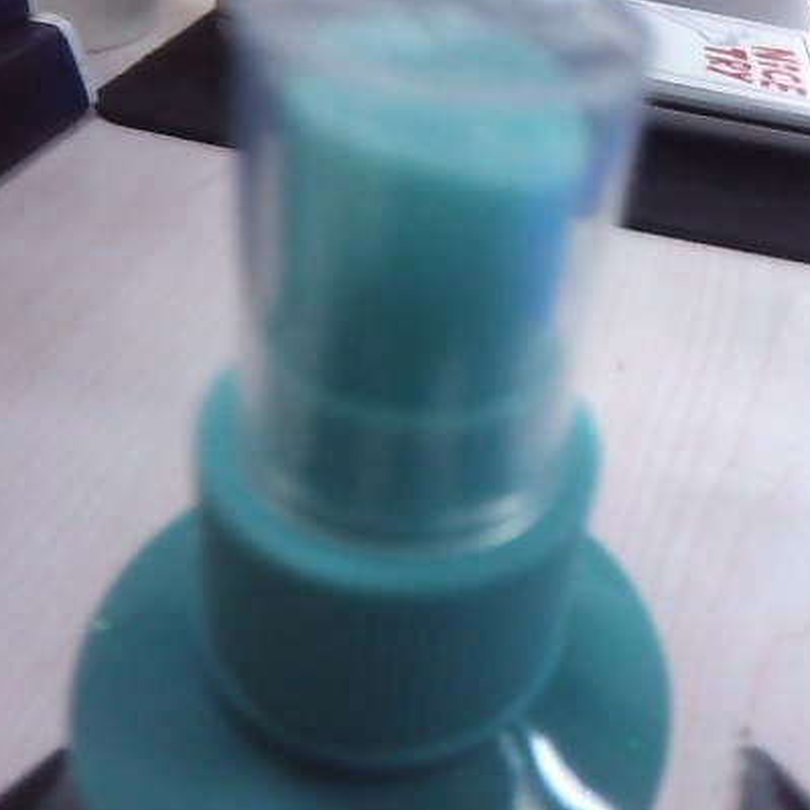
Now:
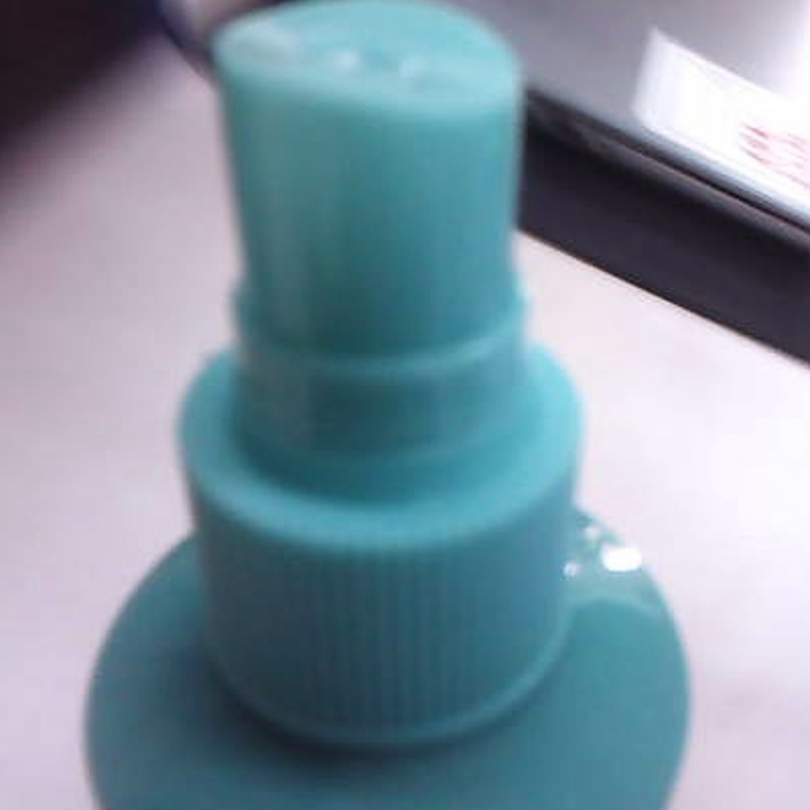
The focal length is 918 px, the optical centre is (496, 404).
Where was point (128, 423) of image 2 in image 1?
[1, 449]
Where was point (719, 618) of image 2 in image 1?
[756, 551]
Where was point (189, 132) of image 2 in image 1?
[89, 162]
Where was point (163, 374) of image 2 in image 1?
[45, 393]
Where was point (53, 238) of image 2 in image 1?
out of view
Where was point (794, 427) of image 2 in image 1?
out of view
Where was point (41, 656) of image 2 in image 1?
out of view
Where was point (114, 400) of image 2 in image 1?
out of view
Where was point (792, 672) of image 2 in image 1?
out of view
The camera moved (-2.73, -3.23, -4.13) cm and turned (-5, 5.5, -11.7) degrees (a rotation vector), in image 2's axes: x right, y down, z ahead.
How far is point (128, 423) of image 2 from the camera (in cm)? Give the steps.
Match in image 1: (1, 449)
Lens distortion: small
Corrected for the turn = (1, 449) rotated by (5, -5.5, 11.7) degrees = (-112, 252)
Parallax in x = -112 - 128 = -240 px
Pixels from centre = -112 - 496 = -608 px
Depth = (focal length × move right - pixels from centre × move ahead) / parallax = (918 × (-2.73) - (-608) × (-4.13)) / (-240) = (-2506.14 - 2511.04) / (-240) = -5017.18 / (-240) = 20.9 cm
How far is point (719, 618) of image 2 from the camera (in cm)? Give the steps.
Match in image 1: (756, 551)
Lens distortion: small
Corrected for the turn = (756, 551) rotated by (5, -5.5, 11.7) degrees = (635, 507)
Parallax in y = 507 - 618 = -111 px
Pixels from centre = 507 - 404 = 103 px
Depth = (focal length × move down - pixels from centre × move ahead) / parallax = (918 × (-3.23) - 103 × (-4.13)) / (-111) = (-2965.14 - (-425.39)) / (-111) = -2539.75 / (-111) = 22.9 cm
